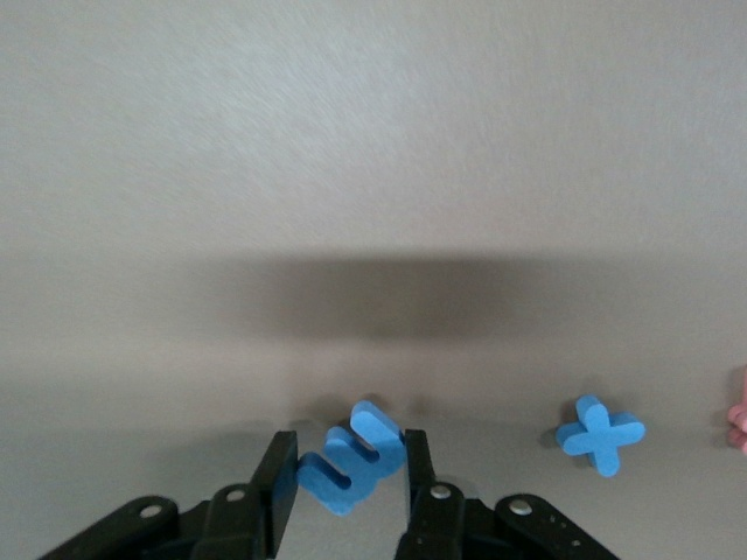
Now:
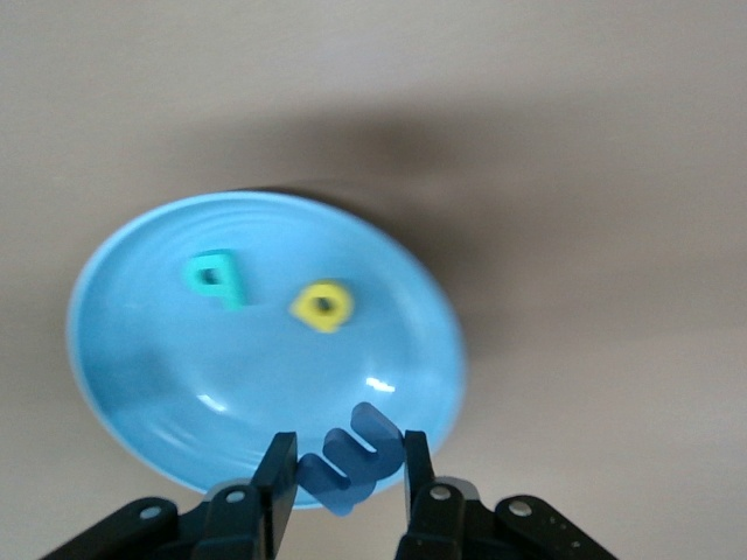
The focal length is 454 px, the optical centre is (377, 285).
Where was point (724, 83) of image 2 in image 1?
[20, 70]
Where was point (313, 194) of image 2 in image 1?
out of view
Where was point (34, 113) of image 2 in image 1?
out of view
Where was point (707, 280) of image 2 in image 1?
[91, 357]
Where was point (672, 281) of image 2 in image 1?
[40, 352]
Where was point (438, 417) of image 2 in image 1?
out of view
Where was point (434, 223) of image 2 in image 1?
out of view
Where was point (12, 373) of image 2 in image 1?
out of view
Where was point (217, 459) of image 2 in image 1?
out of view
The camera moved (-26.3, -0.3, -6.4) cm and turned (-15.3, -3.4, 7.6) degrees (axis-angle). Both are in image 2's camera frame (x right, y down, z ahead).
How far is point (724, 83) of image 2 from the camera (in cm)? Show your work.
Match in image 1: (20, 70)
Lens distortion: small
Without the rotation = (20, 70) rotated by (15.3, 3.4, -7.6) degrees = (-28, -29)
Parallax in x = -28 − 724 = -752 px
Pixels from centre = -28 − 377 = -405 px
Depth = (focal length × move right − pixels from centre × move ahead) / parallax = (454 × (-26.3) − (-405) × (-6.4)) / (-752) = (-11940.2 − 2592) / (-752) = -14532.2 / (-752) = 19.3 cm
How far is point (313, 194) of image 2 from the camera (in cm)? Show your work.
Match in image 1: out of view, so can't triangulate
Depth ≈ 21.5 cm
